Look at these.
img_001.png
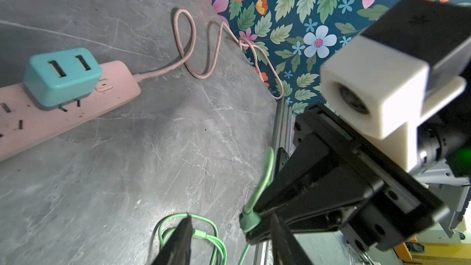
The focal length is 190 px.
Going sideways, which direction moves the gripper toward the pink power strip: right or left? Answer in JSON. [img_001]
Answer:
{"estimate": "left"}
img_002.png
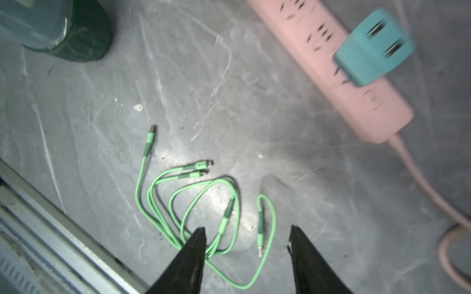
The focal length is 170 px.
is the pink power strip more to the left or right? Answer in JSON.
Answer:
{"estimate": "right"}
